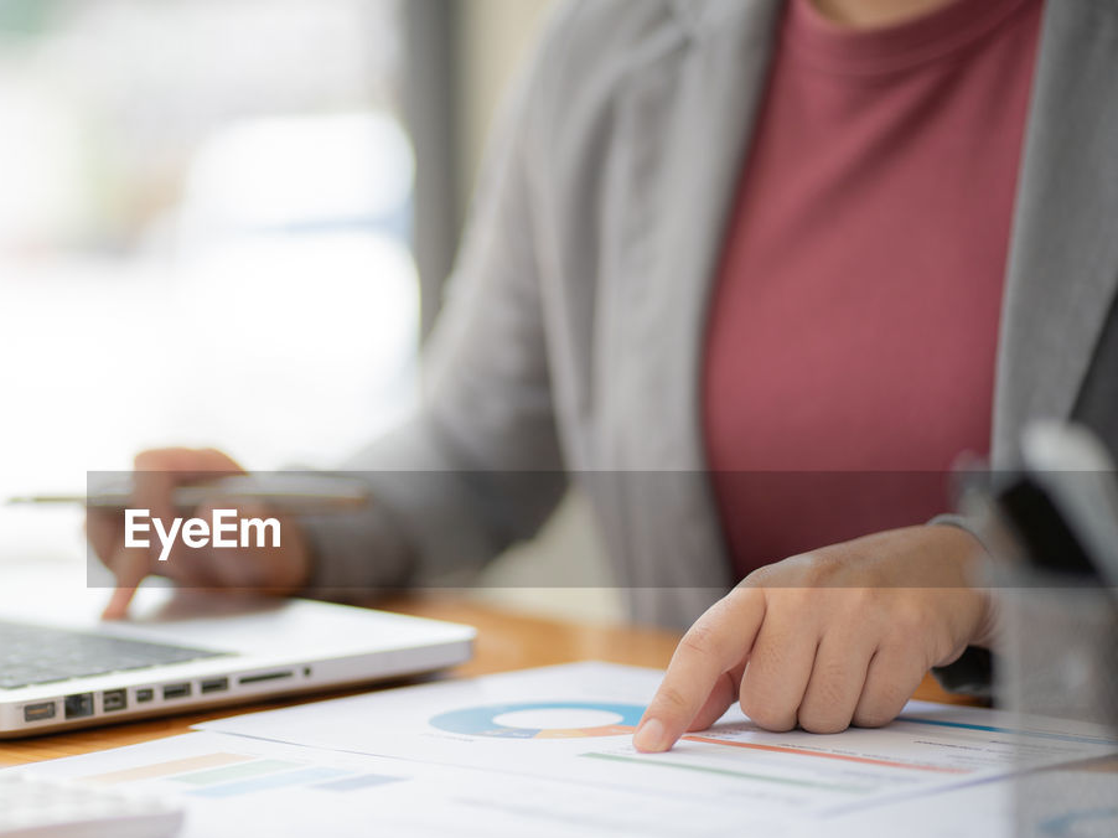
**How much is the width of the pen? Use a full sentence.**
A grasp on the pen requires a jaw opening of about 11 millimetres.

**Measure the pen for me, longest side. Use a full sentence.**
The estimated length of the pen is 158 millimetres.

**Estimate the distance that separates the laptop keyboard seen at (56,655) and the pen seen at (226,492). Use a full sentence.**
The Euclidean distance from the laptop keyboard seen at (56,655) to the pen seen at (226,492) measures 181 millimetres.

